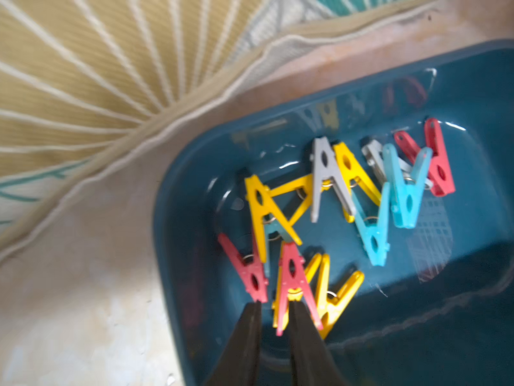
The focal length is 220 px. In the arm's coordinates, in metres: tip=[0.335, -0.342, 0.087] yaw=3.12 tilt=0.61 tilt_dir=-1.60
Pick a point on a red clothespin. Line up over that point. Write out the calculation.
Red clothespin: at (291, 283)
Spot straight below the gripper: (272, 277)
Gap right in the image ≈ 0.013 m
Gap up in the image ≈ 0.000 m
Image right, in the arm's axes = (cos(yaw), sin(yaw)) = (cos(3.12), sin(3.12)) = (-1.000, 0.022)
Image up, in the arm's axes = (-sin(yaw), cos(yaw)) = (-0.022, -1.000)
Move = gap right × image right + gap up × image up = 0.013 × (-1.000, 0.022) + 0.000 × (-0.022, -1.000) = (-0.013, 0.000) m
Goal = tip + move = (0.335, -0.342) + (-0.013, 0.000) = (0.322, -0.342) m
Distance to move = √((-0.013)² + 0.000²) = 0.013 m
Lined up to begin with (within 0.02 m)? 0.013 < 0.02, so yes
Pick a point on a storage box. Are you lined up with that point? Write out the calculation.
Storage box: at (461, 300)
Spot straight below the gripper: (272, 277)
Gap right in the image ≈ 0.141 m
Gap up in the image ≈ -0.018 m
Image right, in the arm's axes = (cos(yaw), sin(yaw)) = (cos(3.12), sin(3.12)) = (-1.000, 0.022)
Image up, in the arm's axes = (-sin(yaw), cos(yaw)) = (-0.022, -1.000)
Move = gap right × image right + gap up × image up = 0.141 × (-1.000, 0.022) + (-0.018) × (-0.022, -1.000) = (-0.141, 0.021) m
Goal = tip + move = (0.335, -0.342) + (-0.141, 0.021) = (0.194, -0.321) m
Distance to move = √((-0.141)² + 0.021²) = 0.143 m
Lined up (within 0.02 m)? 0.143 ≥ 0.02, so no
